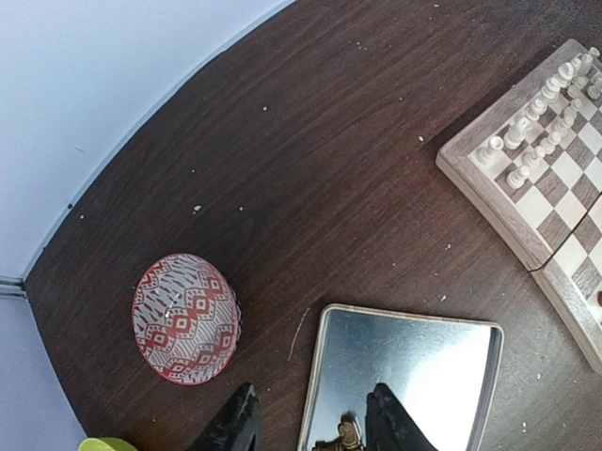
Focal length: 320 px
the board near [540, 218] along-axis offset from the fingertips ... 0.160 m.
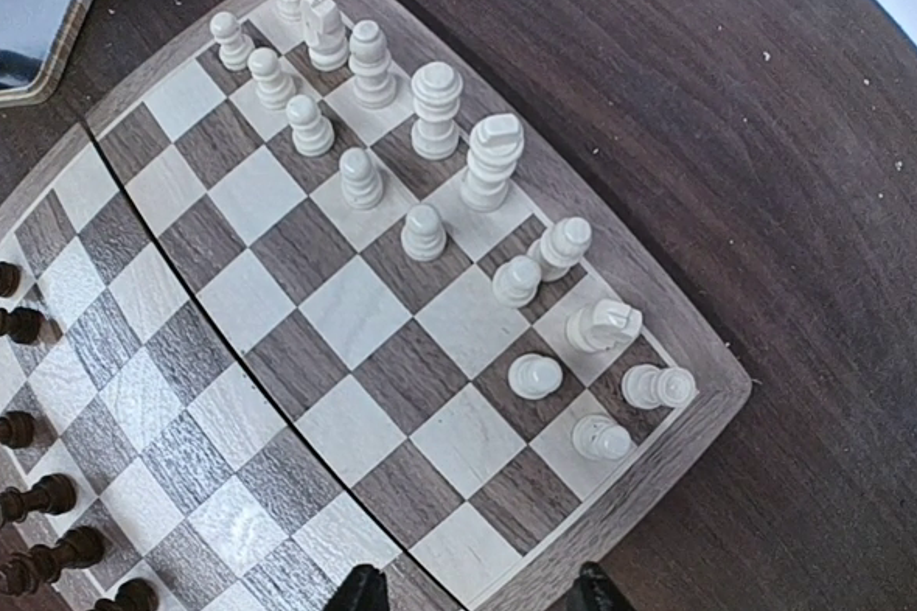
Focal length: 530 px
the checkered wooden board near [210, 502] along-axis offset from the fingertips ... 0.064 m.
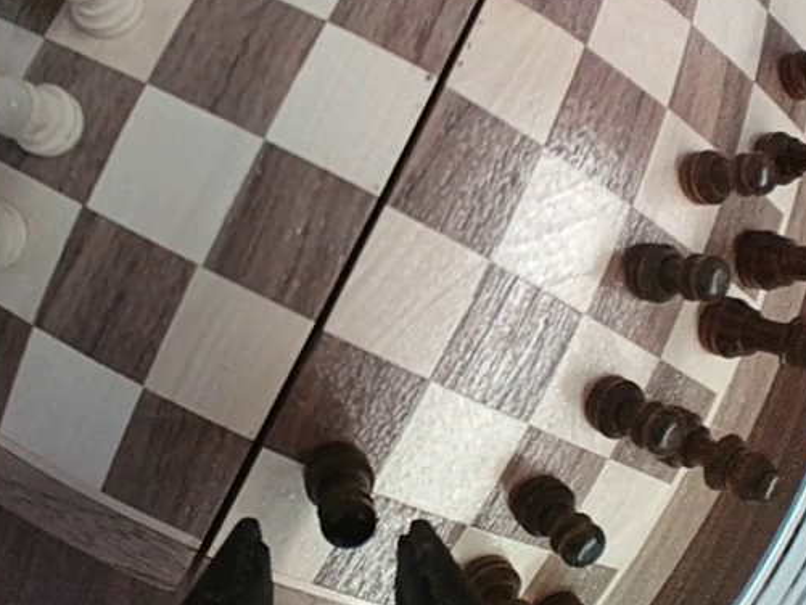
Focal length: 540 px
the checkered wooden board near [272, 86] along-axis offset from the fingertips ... 0.056 m.
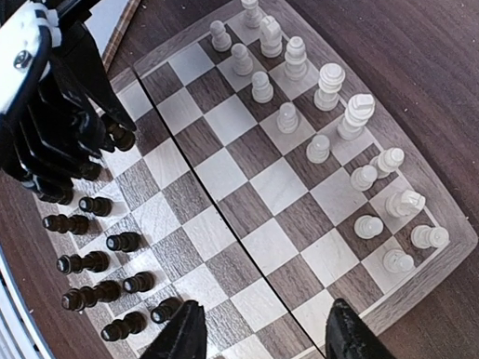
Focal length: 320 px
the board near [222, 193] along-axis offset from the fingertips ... 0.124 m.
